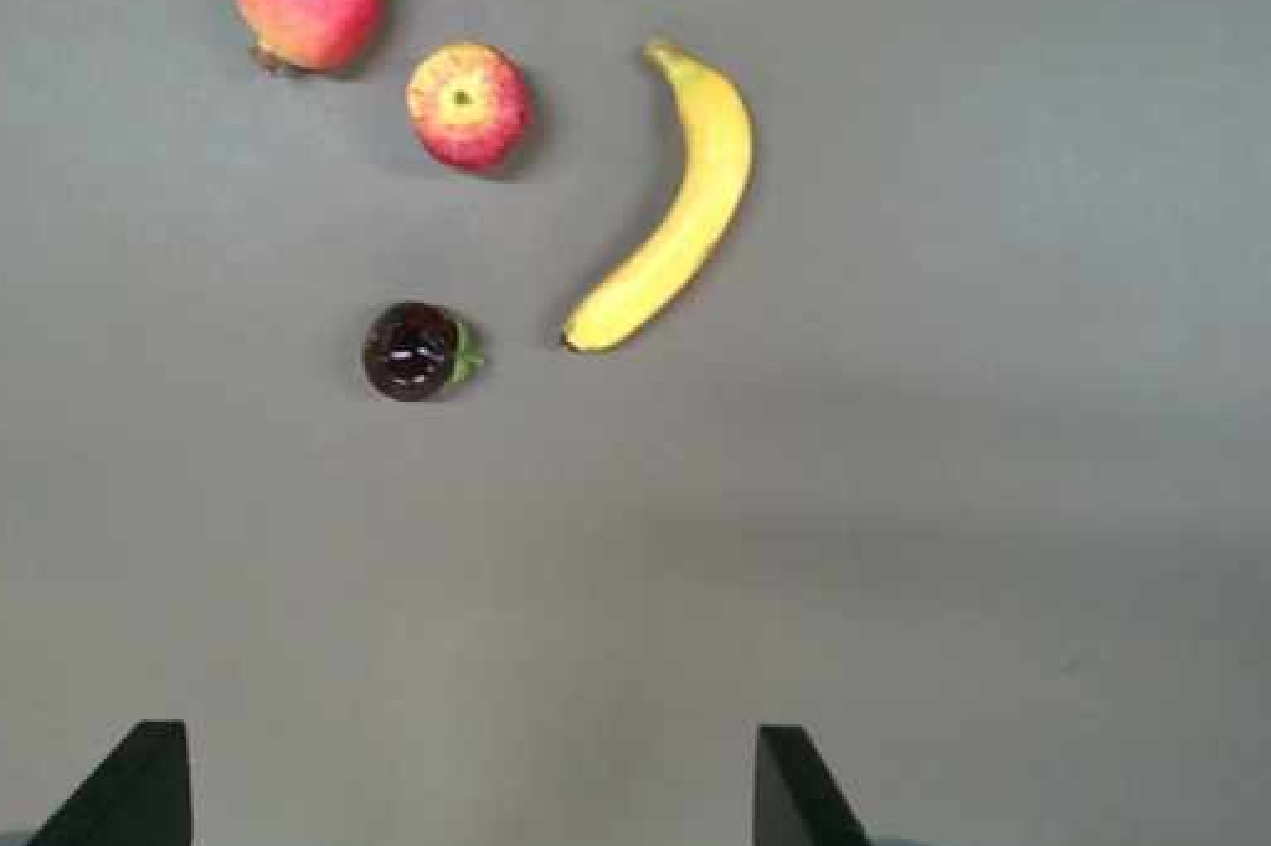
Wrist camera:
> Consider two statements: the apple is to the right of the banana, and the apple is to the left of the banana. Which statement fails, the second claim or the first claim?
the first claim
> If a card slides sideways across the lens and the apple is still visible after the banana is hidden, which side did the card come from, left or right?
right
